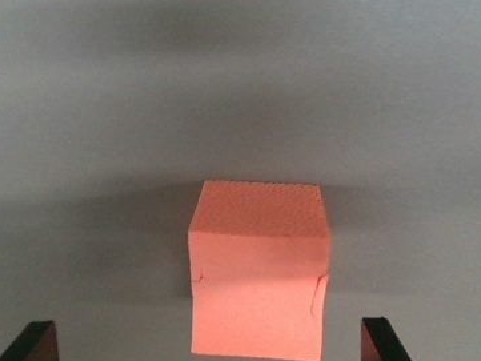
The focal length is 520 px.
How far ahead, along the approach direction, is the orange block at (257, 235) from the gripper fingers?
6.4 centimeters
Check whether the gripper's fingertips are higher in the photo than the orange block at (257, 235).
no
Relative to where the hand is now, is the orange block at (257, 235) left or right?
right
